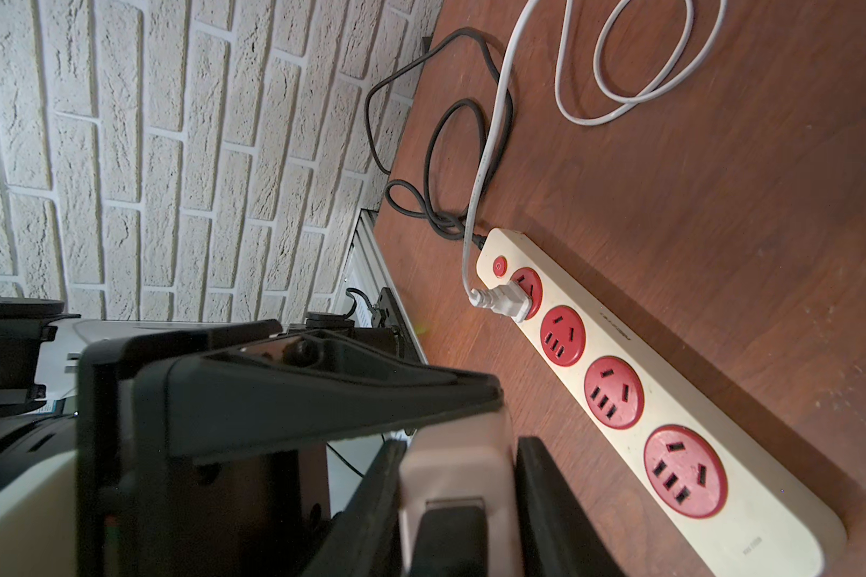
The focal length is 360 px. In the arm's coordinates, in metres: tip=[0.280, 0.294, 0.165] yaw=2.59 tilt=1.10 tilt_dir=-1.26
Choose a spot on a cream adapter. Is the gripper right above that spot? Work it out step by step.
Cream adapter: pixel (448, 496)
Going straight down, the gripper lands at: (729, 393)
Offset right in the image ≈ 0.020 m (as if seen from straight overhead; perspective puts the point's pixel left of the landing spot)
Offset up in the image ≈ 0.003 m
Image right, in the arm's axes = (cos(yaw), sin(yaw)) = (cos(2.59), sin(2.59)) = (-0.852, 0.524)
Image up, in the arm's axes = (-sin(yaw), cos(yaw)) = (-0.524, -0.852)
Move = offset right · image right + offset up · image up = 0.020 · (-0.852, 0.524) + 0.003 · (-0.524, -0.852) = (-0.019, 0.008) m
Target = tip + move = (0.280, 0.294) + (-0.019, 0.008) = (0.261, 0.302) m
Length of the move = √((-0.019)² + 0.008²) = 0.021 m
Lined up (within 0.02 m)? 0.021 ≥ 0.02, so no
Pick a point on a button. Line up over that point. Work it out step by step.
Button: pixel (499, 265)
Going straight down, the gripper lands at: (729, 393)
Offset right in the image ≈ -0.149 m
Offset up in the image ≈ 0.073 m
Image right, in the arm's axes = (cos(yaw), sin(yaw)) = (cos(2.59), sin(2.59)) = (-0.852, 0.524)
Image up, in the arm's axes = (-sin(yaw), cos(yaw)) = (-0.524, -0.852)
Move = offset right · image right + offset up · image up = -0.149 · (-0.852, 0.524) + 0.073 · (-0.524, -0.852) = (0.089, -0.140) m
Target = tip + move = (0.280, 0.294) + (0.089, -0.140) = (0.369, 0.154) m
Length of the move = √(0.089² + (-0.140)²) = 0.166 m
Lined up before moving (within 0.02 m)? 0.166 ≥ 0.02, so no
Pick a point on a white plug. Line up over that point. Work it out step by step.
White plug: pixel (507, 300)
Going straight down, the gripper lands at: (729, 393)
Offset right in the image ≈ -0.118 m
Offset up in the image ≈ 0.045 m
Image right, in the arm's axes = (cos(yaw), sin(yaw)) = (cos(2.59), sin(2.59)) = (-0.852, 0.524)
Image up, in the arm's axes = (-sin(yaw), cos(yaw)) = (-0.524, -0.852)
Move = offset right · image right + offset up · image up = -0.118 · (-0.852, 0.524) + 0.045 · (-0.524, -0.852) = (0.077, -0.100) m
Target = tip + move = (0.280, 0.294) + (0.077, -0.100) = (0.357, 0.194) m
Length of the move = √(0.077² + (-0.100)²) = 0.126 m
Lined up before moving (within 0.02 m)? 0.126 ≥ 0.02, so no
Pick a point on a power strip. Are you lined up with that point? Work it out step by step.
Power strip: pixel (608, 324)
Going straight down, the gripper lands at: (729, 393)
Offset right in the image ≈ -0.054 m
Offset up in the image ≈ 0.030 m
Image right, in the arm's axes = (cos(yaw), sin(yaw)) = (cos(2.59), sin(2.59)) = (-0.852, 0.524)
Image up, in the arm's axes = (-sin(yaw), cos(yaw)) = (-0.524, -0.852)
Move = offset right · image right + offset up · image up = -0.054 · (-0.852, 0.524) + 0.030 · (-0.524, -0.852) = (0.030, -0.054) m
Target = tip + move = (0.280, 0.294) + (0.030, -0.054) = (0.310, 0.240) m
Length of the move = √(0.030² + (-0.054)²) = 0.062 m
Lined up (within 0.02 m)? 0.062 ≥ 0.02, so no
